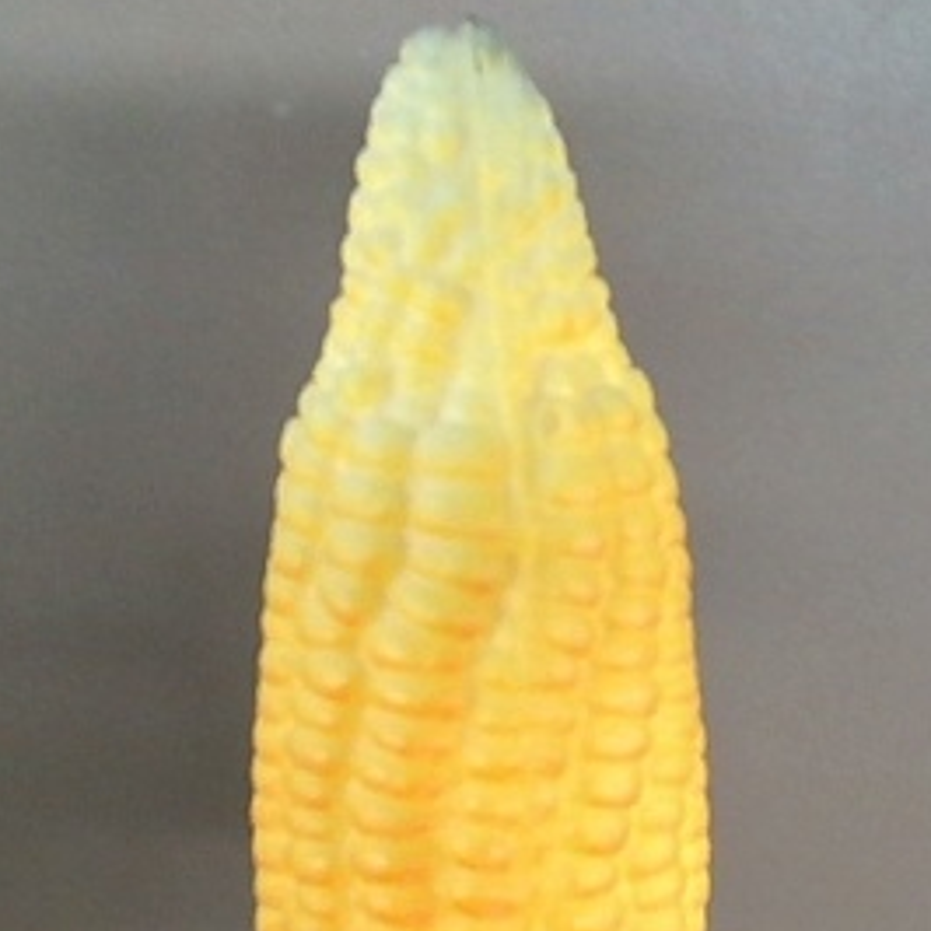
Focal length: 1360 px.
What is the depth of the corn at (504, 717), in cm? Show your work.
Actual span ≈ 4.1 cm
Opposite edges: (257, 717), (698, 717)
Span in the image = 698 - 257 = 441 px
Depth = focal length · actual span / span in the image = 1360 · 4.1 / 441 = 12.6 cm
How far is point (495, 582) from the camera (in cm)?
11.5
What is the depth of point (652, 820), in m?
0.126
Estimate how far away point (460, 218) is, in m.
0.120
